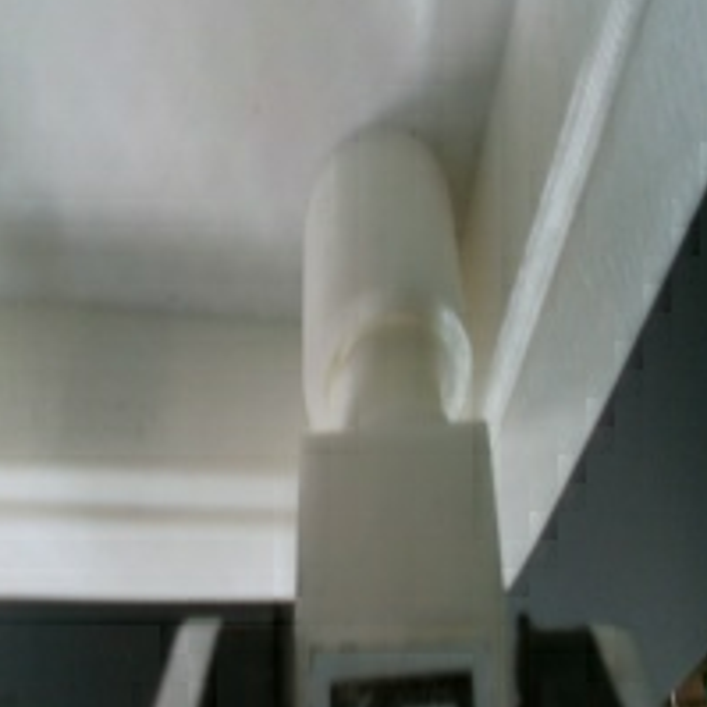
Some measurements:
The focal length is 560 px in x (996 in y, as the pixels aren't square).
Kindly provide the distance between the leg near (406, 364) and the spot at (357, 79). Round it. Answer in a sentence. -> A straight line from the leg near (406, 364) to the spot at (357, 79) would be 4 centimetres long.
